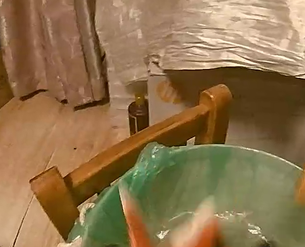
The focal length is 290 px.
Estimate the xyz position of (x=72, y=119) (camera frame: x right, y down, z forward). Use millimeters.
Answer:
(-331, -24, 1183)

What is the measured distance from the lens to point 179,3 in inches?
16.34

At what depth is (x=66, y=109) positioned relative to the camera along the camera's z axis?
4.048 ft

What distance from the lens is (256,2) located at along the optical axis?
1.107 ft

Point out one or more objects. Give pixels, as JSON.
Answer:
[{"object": "light wooden chair", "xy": [131, 157]}]

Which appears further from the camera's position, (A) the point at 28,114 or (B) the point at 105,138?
(A) the point at 28,114

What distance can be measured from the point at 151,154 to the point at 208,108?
0.421ft

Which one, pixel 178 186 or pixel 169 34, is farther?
pixel 169 34

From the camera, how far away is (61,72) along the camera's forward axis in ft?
3.730

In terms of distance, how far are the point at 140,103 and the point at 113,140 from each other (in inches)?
7.83

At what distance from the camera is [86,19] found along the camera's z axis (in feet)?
3.364

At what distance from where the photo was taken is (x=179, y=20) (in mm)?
416

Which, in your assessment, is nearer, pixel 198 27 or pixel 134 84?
pixel 198 27

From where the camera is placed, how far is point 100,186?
294 millimetres

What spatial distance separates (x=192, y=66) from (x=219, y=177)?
188 millimetres

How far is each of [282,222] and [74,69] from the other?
3.313 ft

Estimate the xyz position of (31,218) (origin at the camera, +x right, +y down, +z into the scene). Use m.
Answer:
(-0.399, 0.287, 0.846)

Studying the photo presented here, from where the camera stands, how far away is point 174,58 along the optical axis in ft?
1.475
